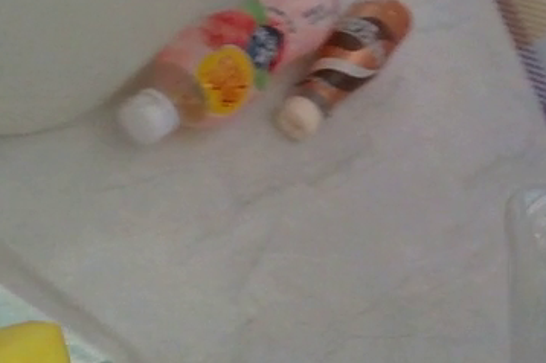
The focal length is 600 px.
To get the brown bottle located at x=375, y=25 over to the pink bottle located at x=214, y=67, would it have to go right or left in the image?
left
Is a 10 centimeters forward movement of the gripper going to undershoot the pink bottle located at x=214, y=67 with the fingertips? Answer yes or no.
yes
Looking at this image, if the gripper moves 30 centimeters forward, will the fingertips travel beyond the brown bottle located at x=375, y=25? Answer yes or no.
no
